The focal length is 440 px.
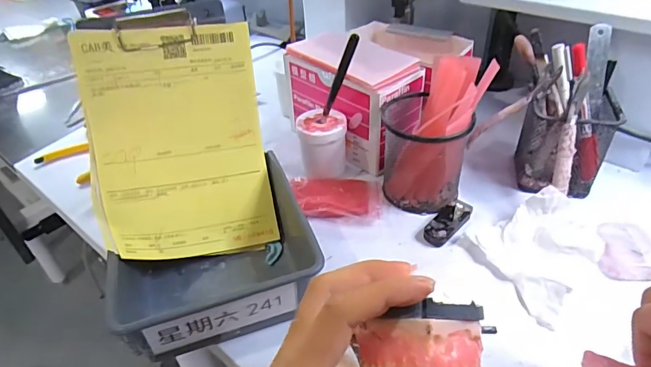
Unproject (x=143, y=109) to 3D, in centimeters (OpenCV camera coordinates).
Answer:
(-16.6, -6.7, 40.0)

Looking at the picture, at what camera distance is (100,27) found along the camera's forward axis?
38.1 cm

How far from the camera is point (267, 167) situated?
43.9cm

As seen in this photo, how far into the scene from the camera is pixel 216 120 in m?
0.422

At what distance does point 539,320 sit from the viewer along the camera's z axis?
0.353 meters

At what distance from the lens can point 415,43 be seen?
614 mm

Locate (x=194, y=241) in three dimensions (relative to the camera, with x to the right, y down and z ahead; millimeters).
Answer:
(-120, 54, 404)

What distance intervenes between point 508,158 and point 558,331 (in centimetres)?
23.5

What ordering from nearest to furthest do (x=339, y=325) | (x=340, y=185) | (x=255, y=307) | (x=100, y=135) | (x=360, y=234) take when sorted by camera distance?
(x=339, y=325) → (x=255, y=307) → (x=100, y=135) → (x=360, y=234) → (x=340, y=185)

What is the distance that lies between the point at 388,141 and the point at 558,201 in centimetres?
17.1

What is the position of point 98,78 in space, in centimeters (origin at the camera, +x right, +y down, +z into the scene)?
(-19.8, -9.2, 38.3)

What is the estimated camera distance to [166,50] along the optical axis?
0.394 m

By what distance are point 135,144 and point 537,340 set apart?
14.86 inches

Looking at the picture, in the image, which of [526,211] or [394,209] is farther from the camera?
[394,209]

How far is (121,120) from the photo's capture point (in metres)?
0.394

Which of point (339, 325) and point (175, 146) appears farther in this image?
point (175, 146)

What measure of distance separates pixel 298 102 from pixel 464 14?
0.379 meters

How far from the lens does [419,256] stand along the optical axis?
0.415 meters

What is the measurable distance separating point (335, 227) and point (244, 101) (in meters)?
0.154

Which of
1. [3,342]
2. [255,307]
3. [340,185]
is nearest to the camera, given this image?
[255,307]

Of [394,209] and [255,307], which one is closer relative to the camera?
[255,307]

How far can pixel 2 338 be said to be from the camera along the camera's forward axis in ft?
4.248

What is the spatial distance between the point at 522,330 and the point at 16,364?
1489mm
